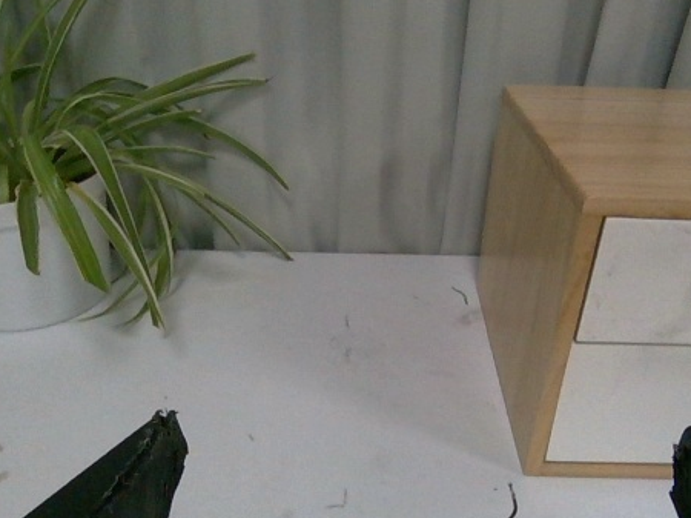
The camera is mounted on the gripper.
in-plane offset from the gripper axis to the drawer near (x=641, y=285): 0.147 m right; 0.098 m down
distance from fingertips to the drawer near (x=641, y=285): 0.282 m
